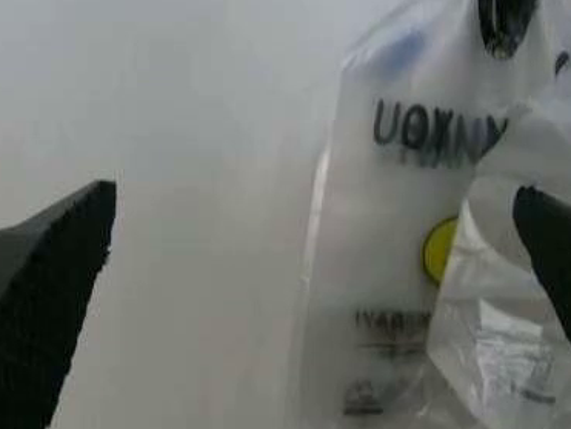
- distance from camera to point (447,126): 18.3 in.
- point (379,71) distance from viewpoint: 17.9 in.
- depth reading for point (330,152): 18.1 in.
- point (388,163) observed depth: 18.2 in.
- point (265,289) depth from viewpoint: 20.7 in.
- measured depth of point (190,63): 18.6 in.
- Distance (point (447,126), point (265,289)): 8.6 in.
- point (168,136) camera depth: 19.1 in.
